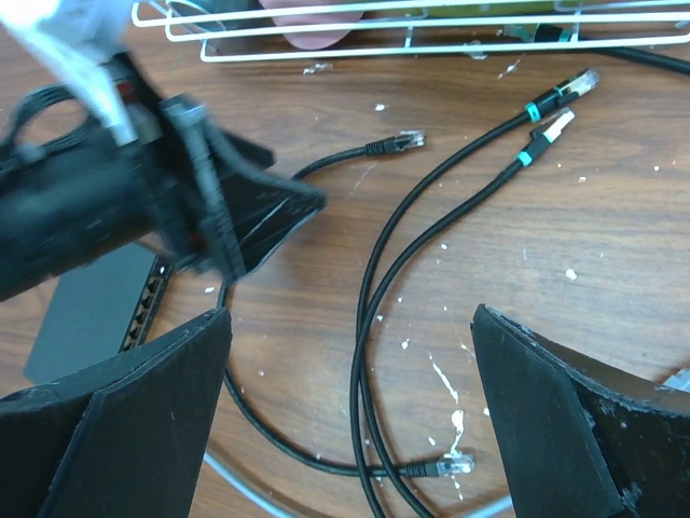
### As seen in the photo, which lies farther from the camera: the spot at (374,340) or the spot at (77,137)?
Farther: the spot at (374,340)

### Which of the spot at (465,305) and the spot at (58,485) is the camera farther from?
I'd go with the spot at (465,305).

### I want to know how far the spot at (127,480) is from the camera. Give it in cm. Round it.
Maybe 8 centimeters.

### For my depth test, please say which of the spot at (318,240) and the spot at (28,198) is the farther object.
The farther one is the spot at (318,240).

